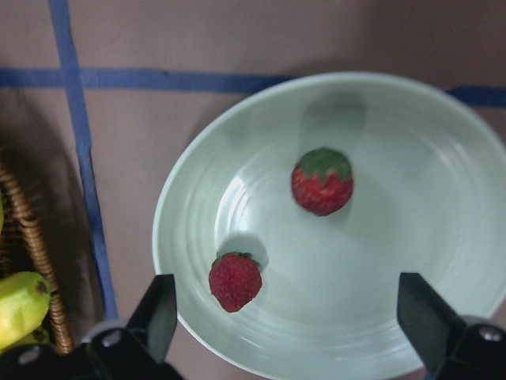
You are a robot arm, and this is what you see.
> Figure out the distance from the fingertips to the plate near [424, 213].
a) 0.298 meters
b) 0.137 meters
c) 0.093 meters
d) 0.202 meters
c)
